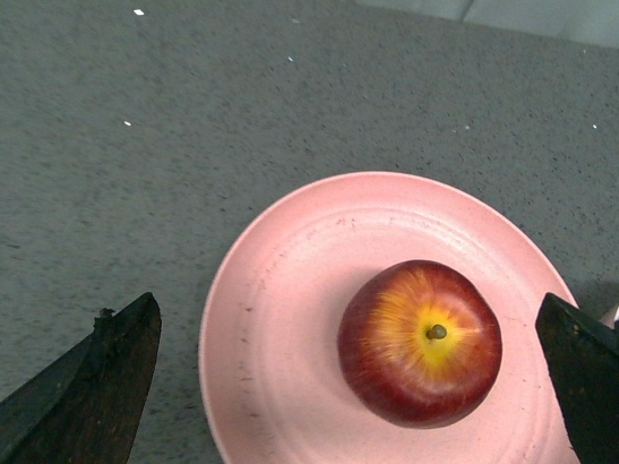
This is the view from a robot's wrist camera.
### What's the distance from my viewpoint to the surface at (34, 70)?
Looks like 13.6 inches.

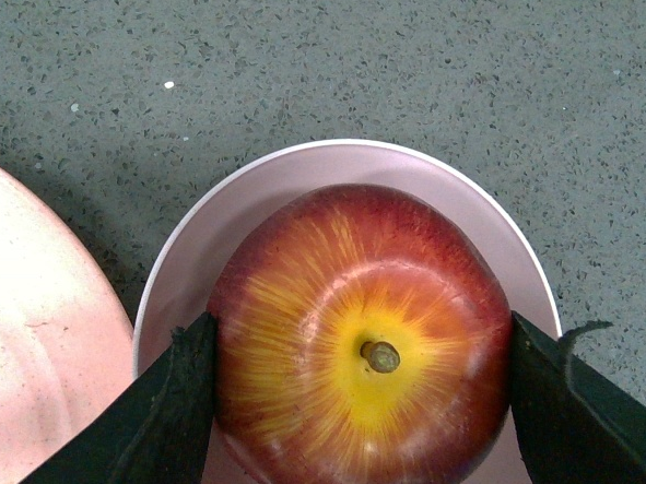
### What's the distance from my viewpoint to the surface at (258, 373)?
Looks like 3.3 inches.

